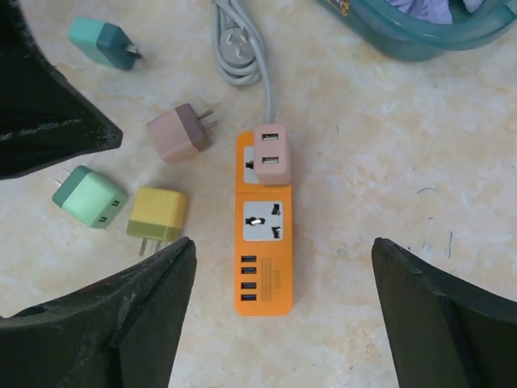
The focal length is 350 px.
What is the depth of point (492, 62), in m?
0.359
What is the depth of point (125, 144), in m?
0.341
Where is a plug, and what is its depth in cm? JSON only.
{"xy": [87, 196], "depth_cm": 30.5}
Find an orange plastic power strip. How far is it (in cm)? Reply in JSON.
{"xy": [263, 256], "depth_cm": 29.2}
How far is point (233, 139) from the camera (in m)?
0.342
